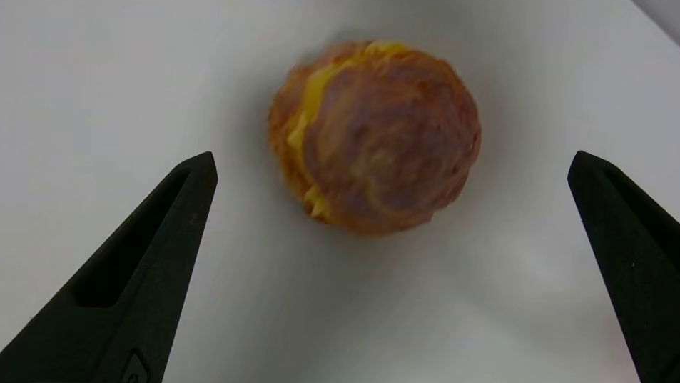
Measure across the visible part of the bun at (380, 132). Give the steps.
Real size ≈ 7.1 cm
Endpoints: (285, 180), (467, 89)
Size in pixels = √((467 − 285)² + (180 − 89)²) = 203 px
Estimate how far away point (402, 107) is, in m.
0.146
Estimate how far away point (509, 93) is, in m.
0.216
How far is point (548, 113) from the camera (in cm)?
21.6
